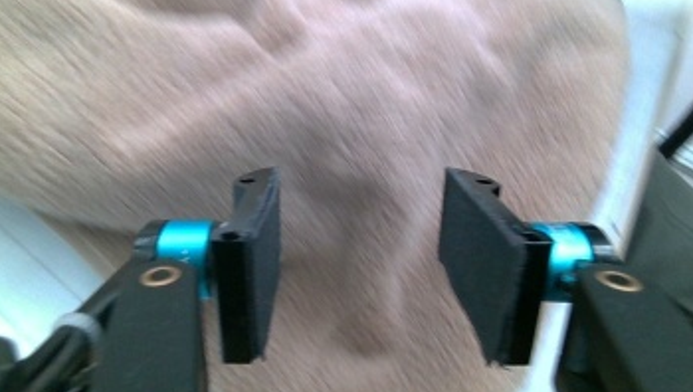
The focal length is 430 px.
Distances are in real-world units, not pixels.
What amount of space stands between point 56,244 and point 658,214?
0.379 m

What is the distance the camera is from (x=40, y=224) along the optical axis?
0.554 feet

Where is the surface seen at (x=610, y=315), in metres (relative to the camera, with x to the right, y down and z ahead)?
(0.037, 0.017, 0.063)

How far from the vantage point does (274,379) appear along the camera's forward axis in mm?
143

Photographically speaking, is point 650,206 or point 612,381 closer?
point 612,381

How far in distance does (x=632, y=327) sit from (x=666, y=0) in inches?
15.49

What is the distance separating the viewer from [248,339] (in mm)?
77

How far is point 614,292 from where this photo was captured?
0.223 feet

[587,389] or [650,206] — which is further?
[650,206]

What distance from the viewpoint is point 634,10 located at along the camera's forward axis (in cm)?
33.0

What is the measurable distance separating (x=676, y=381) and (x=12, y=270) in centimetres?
19.7

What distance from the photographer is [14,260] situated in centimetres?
16.0

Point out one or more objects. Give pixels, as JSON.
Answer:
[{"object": "cloth", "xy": [357, 143]}]

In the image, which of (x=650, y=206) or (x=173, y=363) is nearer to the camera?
(x=173, y=363)

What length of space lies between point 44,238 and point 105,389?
151mm

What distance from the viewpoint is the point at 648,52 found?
30.4 centimetres

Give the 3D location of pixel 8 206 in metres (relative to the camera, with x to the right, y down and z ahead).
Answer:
(-0.141, 0.005, 0.170)

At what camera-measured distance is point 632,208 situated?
0.756ft
